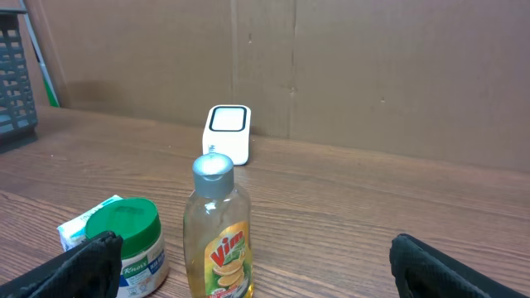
With respect to the fingers, the jar at (x=127, y=218) is located on the left.
The axial distance from the jaws to the jar at (x=127, y=218) is 14 cm.
